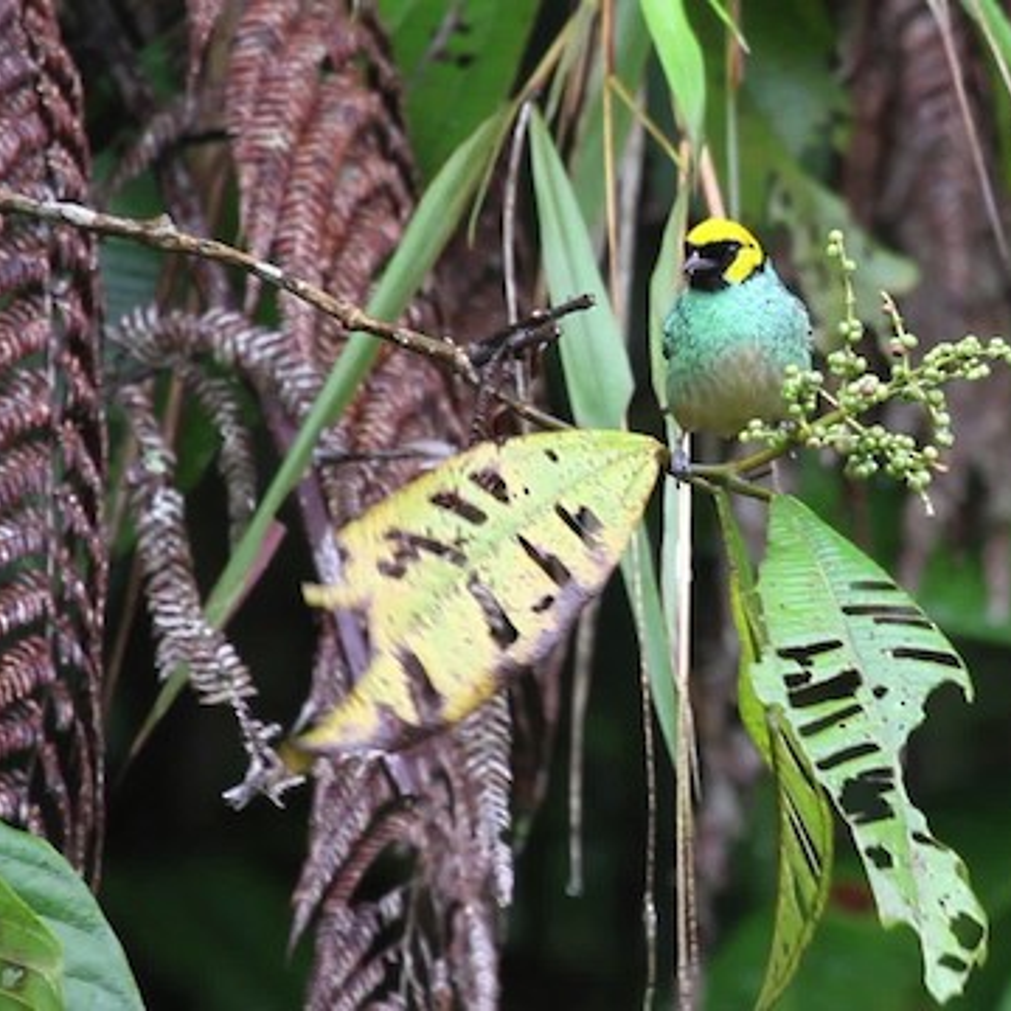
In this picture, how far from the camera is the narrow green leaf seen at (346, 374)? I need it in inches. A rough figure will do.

50

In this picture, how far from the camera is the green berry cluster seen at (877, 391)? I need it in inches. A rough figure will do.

42

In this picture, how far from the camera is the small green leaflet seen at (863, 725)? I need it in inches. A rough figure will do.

44

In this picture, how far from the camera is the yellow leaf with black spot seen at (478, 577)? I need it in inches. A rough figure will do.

43

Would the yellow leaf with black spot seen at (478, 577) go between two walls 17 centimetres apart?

yes

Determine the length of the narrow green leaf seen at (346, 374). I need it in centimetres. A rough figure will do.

28

